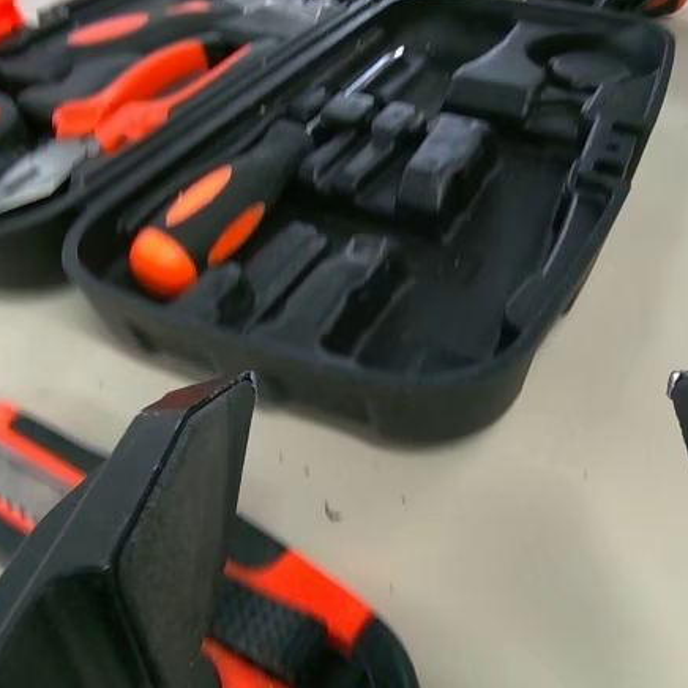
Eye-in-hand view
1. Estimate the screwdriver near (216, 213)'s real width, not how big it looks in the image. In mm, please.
About 24 mm across.
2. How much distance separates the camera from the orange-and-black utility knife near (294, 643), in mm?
Around 109 mm.
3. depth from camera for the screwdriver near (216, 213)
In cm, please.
The screwdriver near (216, 213) sits about 19.0 cm away.
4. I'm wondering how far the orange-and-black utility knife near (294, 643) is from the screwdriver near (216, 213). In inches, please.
Close to 5.1 in.
